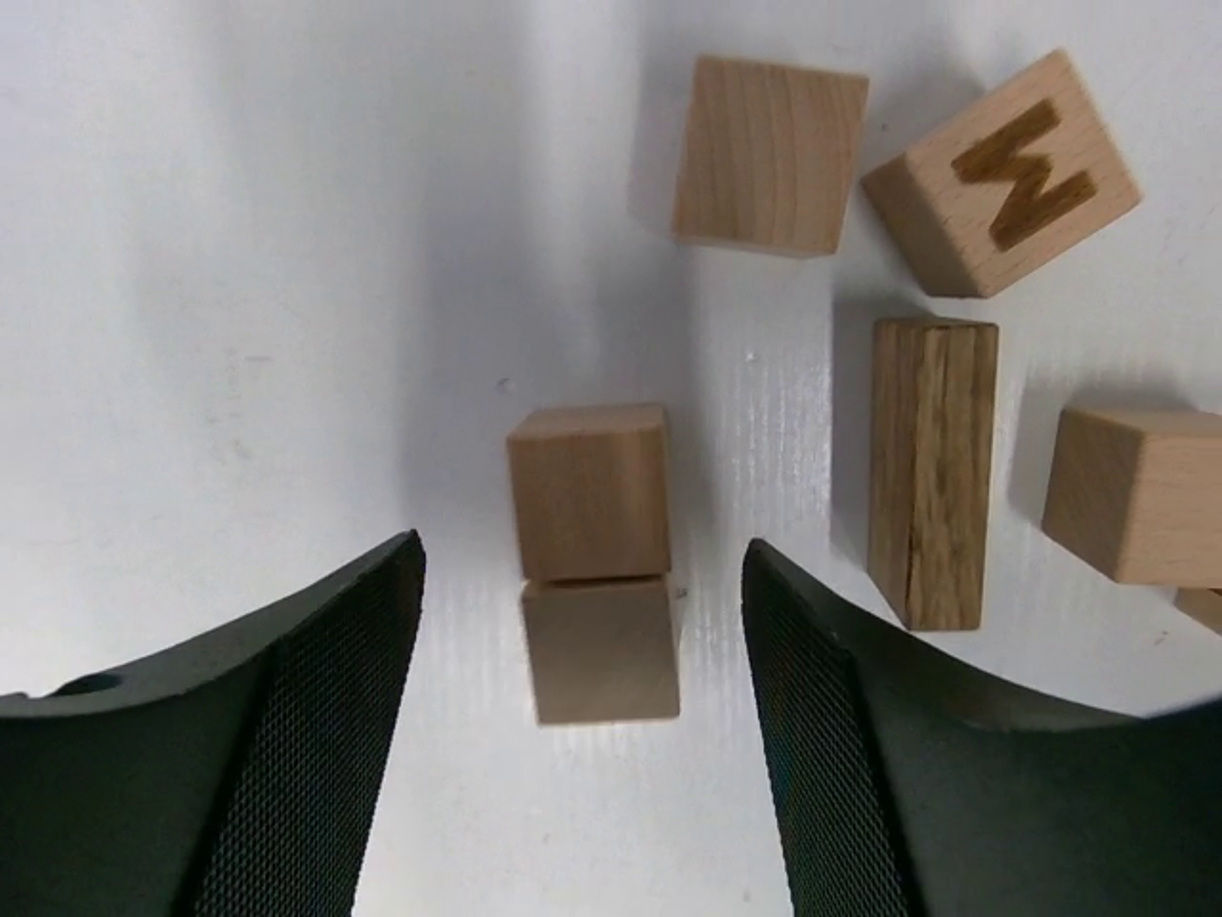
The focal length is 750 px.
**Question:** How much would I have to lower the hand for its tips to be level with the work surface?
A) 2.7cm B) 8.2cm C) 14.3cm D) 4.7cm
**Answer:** A

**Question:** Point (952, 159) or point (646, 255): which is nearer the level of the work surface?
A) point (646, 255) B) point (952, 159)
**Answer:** A

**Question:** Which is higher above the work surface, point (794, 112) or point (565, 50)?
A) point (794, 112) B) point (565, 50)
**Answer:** A

